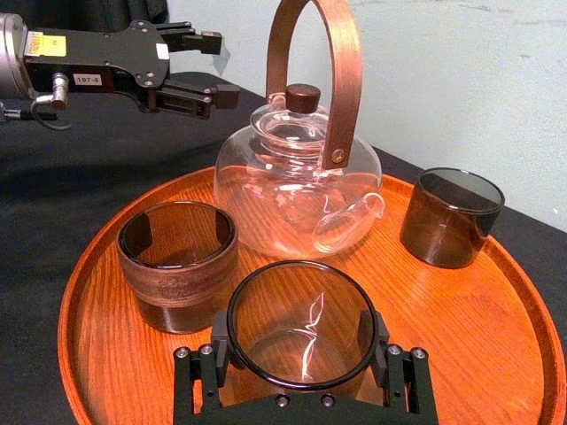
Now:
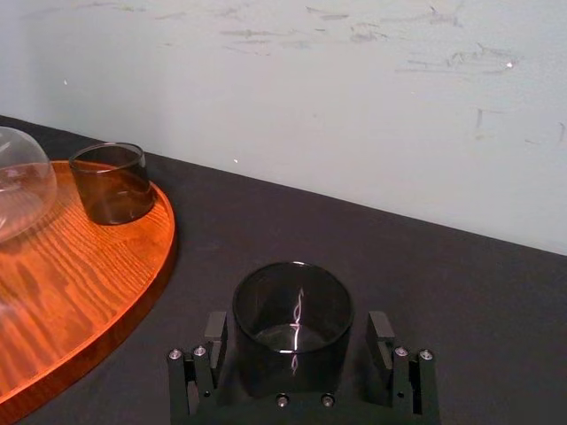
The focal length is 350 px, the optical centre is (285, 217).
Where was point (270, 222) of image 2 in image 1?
out of view
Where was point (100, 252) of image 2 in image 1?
[441, 305]
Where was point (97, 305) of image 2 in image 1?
[477, 391]
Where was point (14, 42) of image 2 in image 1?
[311, 32]
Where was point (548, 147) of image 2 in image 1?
out of view
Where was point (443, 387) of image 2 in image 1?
out of view
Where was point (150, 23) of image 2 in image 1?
[512, 28]
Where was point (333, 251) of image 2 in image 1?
out of view
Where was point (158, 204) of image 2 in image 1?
[482, 251]
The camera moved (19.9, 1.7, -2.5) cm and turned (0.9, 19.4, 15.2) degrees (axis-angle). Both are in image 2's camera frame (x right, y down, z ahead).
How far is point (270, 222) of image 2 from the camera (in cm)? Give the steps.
Match in image 1: out of view, so can't triangulate
Estimated depth ≈ 35.3 cm
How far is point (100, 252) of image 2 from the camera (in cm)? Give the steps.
Match in image 1: (441, 305)
Lens distortion: small
With the camera's turn undone = (441, 305) rotated by (-0.9, -19.4, -15.2) degrees = (331, 277)
Disparity in x = 331 - 100 = 231 px
Pixels from centre = 331 - 285 = 46 px
Depth = (focal length · move right - pixels from centre · move ahead) / disparity = (350 · 19.9 - 46 · (-2.5)) / 231 = (6965 - (-115)) / 231 = 7080 / 231 = 30.6 cm
